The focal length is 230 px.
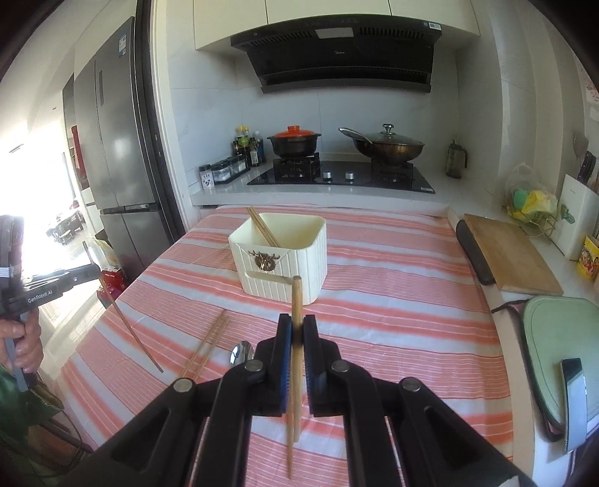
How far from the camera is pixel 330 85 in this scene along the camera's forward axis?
35.75 inches

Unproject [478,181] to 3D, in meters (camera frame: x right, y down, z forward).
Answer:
(0.792, -0.337, 0.718)

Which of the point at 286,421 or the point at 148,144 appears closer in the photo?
the point at 286,421

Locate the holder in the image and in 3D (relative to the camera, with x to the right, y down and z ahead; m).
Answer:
[284,269], at (-0.018, 0.018, 0.385)

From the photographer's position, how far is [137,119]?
694mm

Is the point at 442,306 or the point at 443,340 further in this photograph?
the point at 442,306

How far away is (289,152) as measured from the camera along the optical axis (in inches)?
37.28

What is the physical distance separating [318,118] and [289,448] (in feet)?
4.42

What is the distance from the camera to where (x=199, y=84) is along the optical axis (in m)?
0.79

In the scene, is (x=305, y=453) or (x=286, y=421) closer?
(x=305, y=453)

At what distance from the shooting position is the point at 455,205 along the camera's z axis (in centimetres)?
61.9

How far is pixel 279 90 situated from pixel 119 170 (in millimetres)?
962

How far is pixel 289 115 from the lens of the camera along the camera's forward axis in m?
1.12

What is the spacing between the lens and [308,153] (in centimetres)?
96.6

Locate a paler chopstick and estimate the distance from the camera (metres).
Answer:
(296,299), 0.132 metres

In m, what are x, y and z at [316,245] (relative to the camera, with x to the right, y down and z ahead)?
(0.034, -0.022, 0.380)

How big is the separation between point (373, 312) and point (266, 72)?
3.911 ft

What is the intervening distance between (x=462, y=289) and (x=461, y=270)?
7.1 cm

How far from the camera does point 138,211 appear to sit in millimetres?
1020
